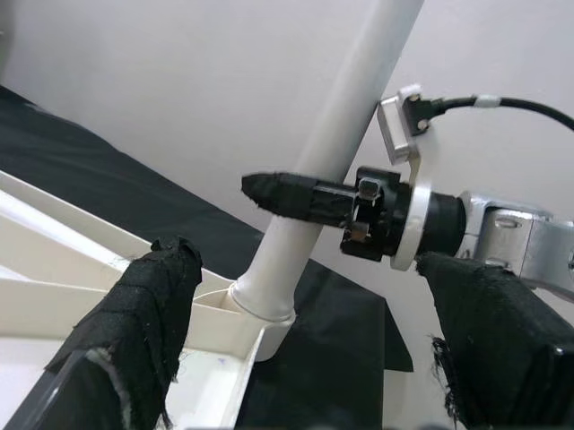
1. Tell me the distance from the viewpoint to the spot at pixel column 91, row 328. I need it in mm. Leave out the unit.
61
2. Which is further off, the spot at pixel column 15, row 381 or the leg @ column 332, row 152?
leg @ column 332, row 152
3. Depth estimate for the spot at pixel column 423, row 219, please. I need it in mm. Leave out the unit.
217
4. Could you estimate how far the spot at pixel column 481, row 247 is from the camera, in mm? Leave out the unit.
222
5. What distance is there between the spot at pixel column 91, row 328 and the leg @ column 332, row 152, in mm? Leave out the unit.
203
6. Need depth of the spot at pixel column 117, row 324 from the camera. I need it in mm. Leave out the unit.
62
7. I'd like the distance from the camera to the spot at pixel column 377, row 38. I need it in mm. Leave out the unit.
243
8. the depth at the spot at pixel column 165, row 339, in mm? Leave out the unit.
76
